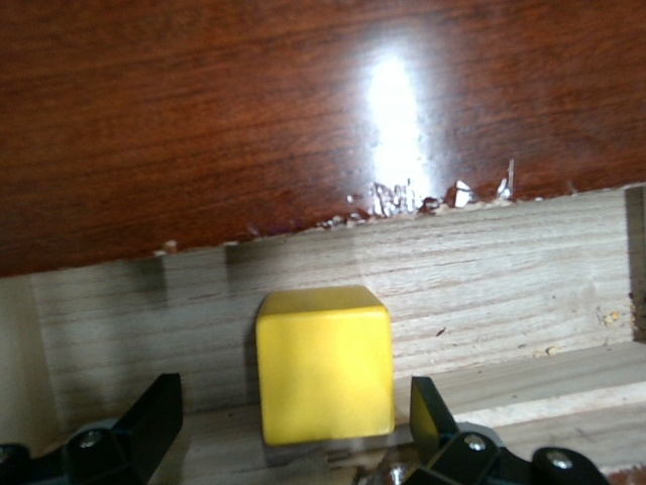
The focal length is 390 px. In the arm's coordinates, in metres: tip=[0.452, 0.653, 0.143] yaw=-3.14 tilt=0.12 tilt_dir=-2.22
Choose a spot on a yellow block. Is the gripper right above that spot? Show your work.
Yellow block: pixel (324, 363)
Going straight down, the gripper lands at: (299, 386)
Error right in the image ~ 0.009 m
Error up in the image ~ 0.015 m
Image right, in the arm's axes = (cos(yaw), sin(yaw)) = (cos(-3.14), sin(-3.14)) = (-1.000, -0.002)
Image up, in the arm's axes = (-sin(yaw), cos(yaw)) = (0.002, -1.000)
Move = error right * image right + error up * image up = 0.009 * (-1.000, -0.002) + 0.015 * (0.002, -1.000) = (-0.009, -0.015) m
Goal = tip + move = (0.452, 0.653) + (-0.009, -0.015) = (0.443, 0.638) m
Distance to move = sqrt((-0.009)**2 + (-0.015)**2) = 0.017 m
Lined up (within 0.02 m)? 0.017 < 0.02, so yes
